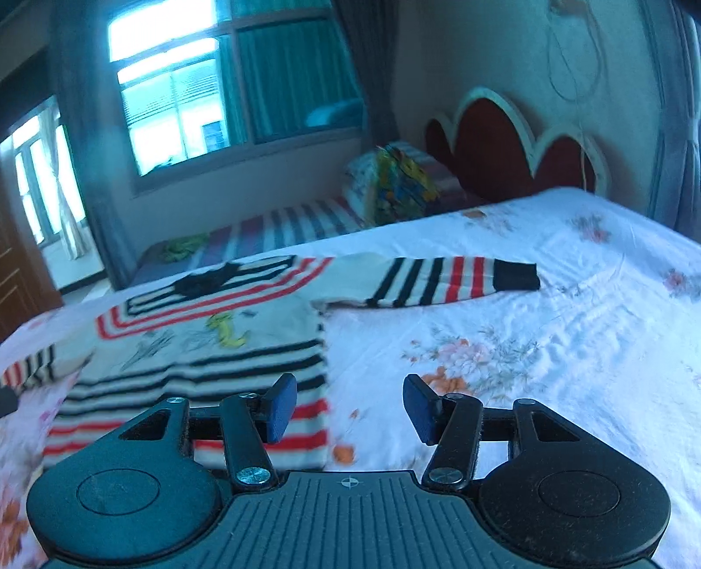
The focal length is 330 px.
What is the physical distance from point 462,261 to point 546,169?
3.016 ft

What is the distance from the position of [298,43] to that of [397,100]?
766 mm

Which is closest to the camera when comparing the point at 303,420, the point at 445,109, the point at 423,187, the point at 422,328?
the point at 303,420

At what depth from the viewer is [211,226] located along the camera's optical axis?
1.876m

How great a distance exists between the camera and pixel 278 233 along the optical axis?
5.216ft

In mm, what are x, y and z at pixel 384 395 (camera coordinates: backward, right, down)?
(-328, 34, 98)

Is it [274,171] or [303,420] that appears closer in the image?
[303,420]

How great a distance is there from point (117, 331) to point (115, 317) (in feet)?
0.215

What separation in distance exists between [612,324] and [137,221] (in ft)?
7.344

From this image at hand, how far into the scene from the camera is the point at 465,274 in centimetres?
49.0

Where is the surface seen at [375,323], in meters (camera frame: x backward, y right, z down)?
(-0.436, 0.033, 0.029)

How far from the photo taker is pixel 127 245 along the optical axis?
168.4 centimetres

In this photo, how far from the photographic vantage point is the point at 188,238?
1.730 m

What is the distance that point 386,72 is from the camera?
1.689 m

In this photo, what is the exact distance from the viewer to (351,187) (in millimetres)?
1807

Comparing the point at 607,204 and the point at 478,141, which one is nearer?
the point at 607,204

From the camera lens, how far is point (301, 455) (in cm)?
27.2

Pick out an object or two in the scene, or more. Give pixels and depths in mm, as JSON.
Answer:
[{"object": "bed", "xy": [548, 333], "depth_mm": 357}]
